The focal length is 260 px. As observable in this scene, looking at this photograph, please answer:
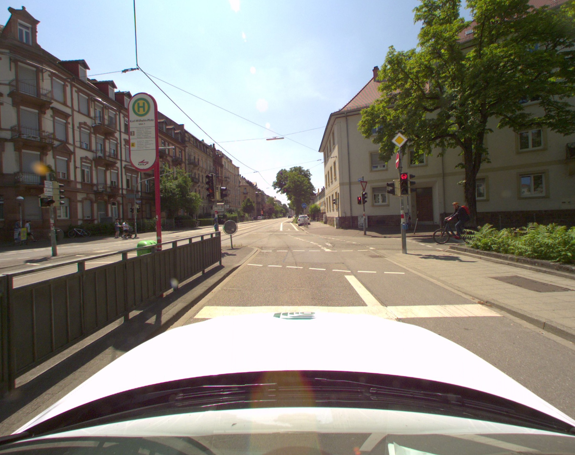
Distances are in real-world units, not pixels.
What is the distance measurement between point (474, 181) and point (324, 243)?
13405 millimetres

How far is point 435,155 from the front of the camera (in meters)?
19.6

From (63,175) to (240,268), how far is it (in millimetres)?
27137

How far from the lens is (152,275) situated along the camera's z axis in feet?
14.0

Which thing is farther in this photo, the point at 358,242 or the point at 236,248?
the point at 358,242

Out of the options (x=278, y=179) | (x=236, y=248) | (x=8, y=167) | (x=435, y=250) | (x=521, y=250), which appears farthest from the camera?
(x=278, y=179)

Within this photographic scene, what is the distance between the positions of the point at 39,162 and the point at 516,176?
37.6m

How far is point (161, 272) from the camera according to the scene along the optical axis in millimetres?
4509

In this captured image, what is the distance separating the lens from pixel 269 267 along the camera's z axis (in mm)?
7744

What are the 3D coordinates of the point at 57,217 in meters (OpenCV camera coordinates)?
(-21.61, -0.96, 24.34)

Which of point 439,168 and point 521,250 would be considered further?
point 439,168

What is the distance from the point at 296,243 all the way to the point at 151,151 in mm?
10198

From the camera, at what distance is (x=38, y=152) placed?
22.2 m

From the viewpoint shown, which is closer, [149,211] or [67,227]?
[67,227]

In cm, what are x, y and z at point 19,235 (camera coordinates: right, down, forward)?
(-1939, 57, 1886)

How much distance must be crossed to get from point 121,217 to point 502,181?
38.8 metres

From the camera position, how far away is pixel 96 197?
2810cm

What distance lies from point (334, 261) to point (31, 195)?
27.1 metres

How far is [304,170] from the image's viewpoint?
6425 cm

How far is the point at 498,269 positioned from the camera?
6404 millimetres

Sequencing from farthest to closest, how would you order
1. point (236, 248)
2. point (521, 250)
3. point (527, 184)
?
point (527, 184), point (236, 248), point (521, 250)

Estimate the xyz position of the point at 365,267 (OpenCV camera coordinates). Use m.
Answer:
(2.27, 1.14, 7.51)

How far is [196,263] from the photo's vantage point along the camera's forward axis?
19.8 feet
